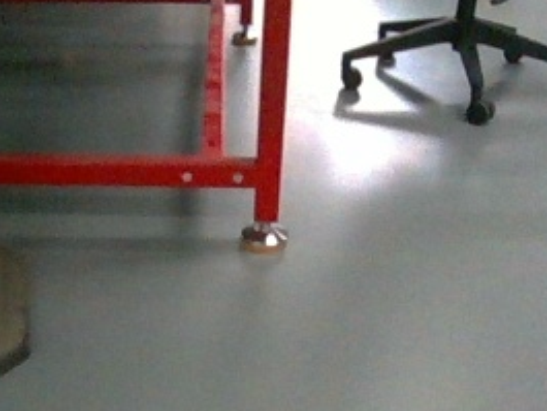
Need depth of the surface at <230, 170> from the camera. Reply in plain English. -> Along the camera's viewing axis, the surface at <230, 170> is 52.8in out.
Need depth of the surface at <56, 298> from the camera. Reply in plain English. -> Along the camera's viewing axis, the surface at <56, 298> is 48.1in out.
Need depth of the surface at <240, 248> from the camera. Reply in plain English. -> Along the camera's viewing axis, the surface at <240, 248> is 55.2in out.
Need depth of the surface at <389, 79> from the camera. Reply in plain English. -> Along the camera's viewing axis, the surface at <389, 79> is 92.8in out.
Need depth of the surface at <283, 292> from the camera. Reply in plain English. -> Along the camera's viewing axis, the surface at <283, 292> is 50.3in out.
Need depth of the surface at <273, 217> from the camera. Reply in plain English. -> Along the camera's viewing axis, the surface at <273, 217> is 54.6in out.
